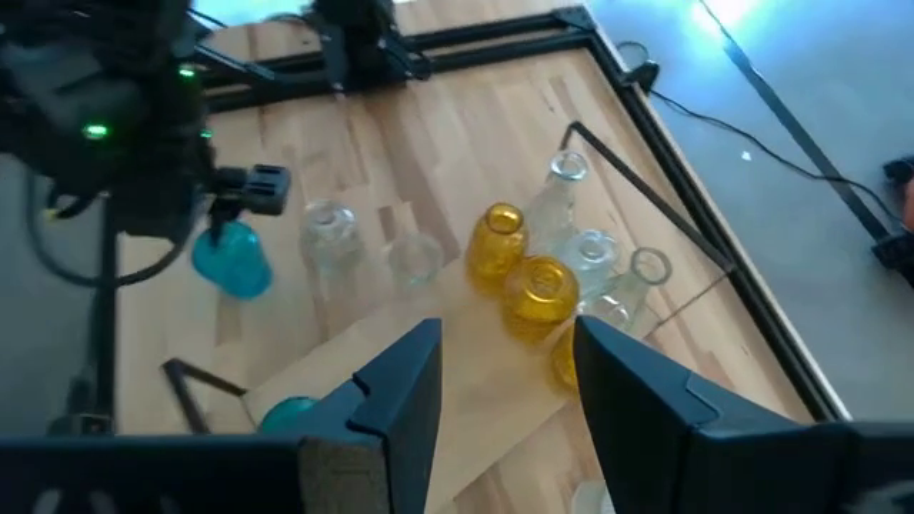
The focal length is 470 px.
tool tip to the amber vase at column 496, row 249 along axis:
12.7 in
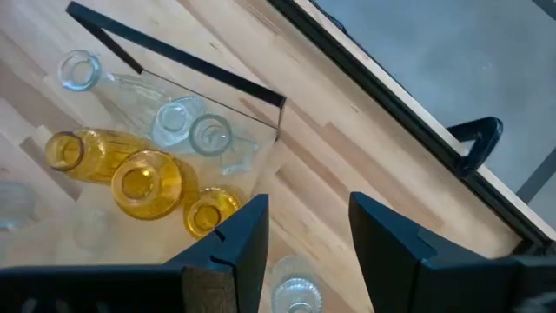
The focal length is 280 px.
tool tip to the yellow vase at column 85, row 152 along axis:
5.7 in
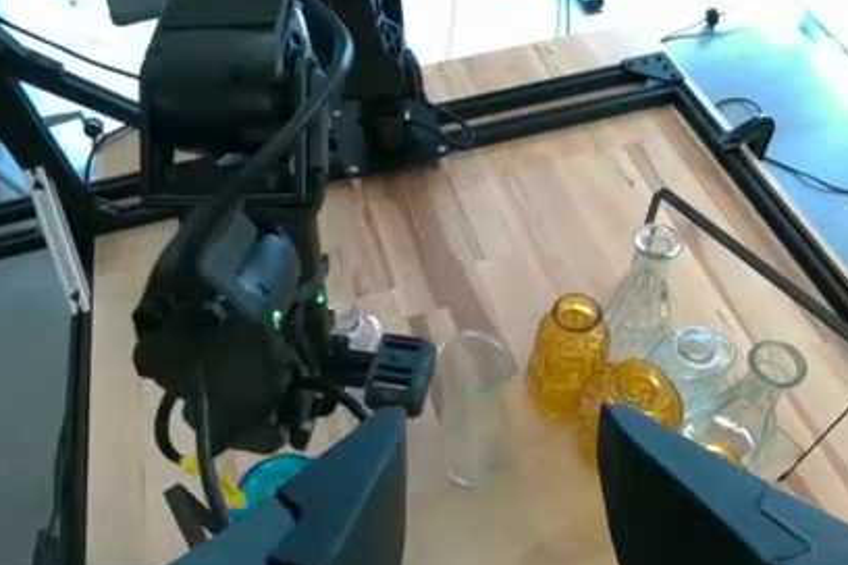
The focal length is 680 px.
tool tip to the amber vase at column 568, row 350 along axis:
14.3 in
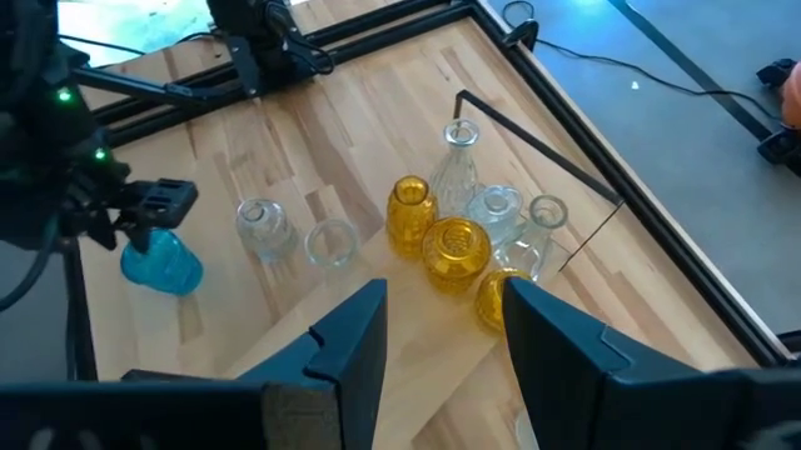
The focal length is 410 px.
tool tip to the yellow vase at column 457, row 249 along axis:
10.9 in
